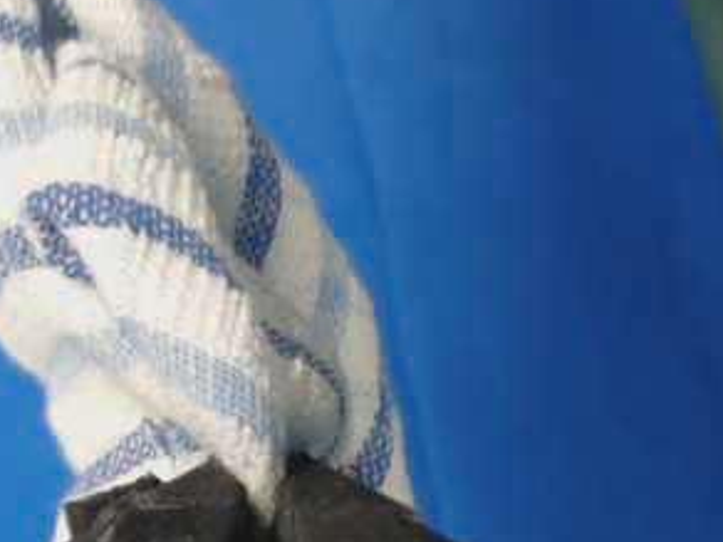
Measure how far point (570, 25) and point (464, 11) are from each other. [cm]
4.4 cm
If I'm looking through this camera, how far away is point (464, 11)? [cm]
63.8 cm
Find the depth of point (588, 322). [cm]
58.3 cm
